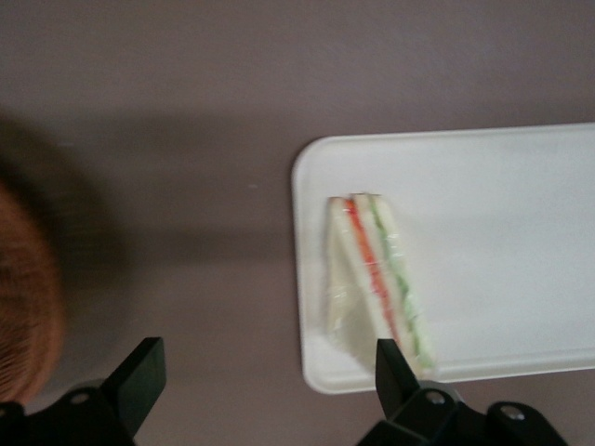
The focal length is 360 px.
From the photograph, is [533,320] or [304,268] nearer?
[304,268]

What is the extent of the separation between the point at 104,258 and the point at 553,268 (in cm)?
42.6

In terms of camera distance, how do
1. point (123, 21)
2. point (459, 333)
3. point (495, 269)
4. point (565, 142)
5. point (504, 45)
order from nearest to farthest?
1. point (123, 21)
2. point (504, 45)
3. point (565, 142)
4. point (495, 269)
5. point (459, 333)

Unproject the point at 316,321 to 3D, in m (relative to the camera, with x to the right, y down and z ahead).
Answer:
(0.016, 0.091, 0.353)

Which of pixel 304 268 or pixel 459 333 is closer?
pixel 304 268

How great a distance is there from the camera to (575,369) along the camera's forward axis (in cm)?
40.5

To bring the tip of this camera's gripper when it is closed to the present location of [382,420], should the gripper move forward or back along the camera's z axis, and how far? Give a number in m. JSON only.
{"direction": "back", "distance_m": 0.075}

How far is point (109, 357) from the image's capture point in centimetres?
35.4

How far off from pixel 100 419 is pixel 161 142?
23.5 centimetres

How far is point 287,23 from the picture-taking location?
265 mm

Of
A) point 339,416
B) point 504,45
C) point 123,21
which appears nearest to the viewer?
point 123,21

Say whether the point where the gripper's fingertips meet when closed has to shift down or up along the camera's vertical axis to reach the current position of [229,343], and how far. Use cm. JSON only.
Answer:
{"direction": "down", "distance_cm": 6.4}

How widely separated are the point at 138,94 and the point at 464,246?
310 mm

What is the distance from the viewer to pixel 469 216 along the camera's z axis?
0.329 meters

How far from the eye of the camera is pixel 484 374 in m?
0.392

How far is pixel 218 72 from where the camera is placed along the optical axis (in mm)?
273

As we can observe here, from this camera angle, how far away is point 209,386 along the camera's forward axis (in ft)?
1.243

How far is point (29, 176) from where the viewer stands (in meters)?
0.287

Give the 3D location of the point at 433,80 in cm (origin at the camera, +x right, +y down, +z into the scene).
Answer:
(10.7, -11.8, 28.7)

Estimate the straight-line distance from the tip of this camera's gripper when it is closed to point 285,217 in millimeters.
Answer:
167

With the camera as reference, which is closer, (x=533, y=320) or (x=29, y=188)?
(x=29, y=188)

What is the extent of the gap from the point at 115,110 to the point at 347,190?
0.639 ft

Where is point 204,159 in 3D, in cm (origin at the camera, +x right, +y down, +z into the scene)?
(-7.9, -5.6, 29.5)

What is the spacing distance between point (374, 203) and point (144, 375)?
0.761 feet

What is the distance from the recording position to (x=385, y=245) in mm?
313

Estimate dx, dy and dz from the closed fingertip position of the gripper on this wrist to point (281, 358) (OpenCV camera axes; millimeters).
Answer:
(-7, 83, 209)

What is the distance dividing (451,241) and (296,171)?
0.161 m
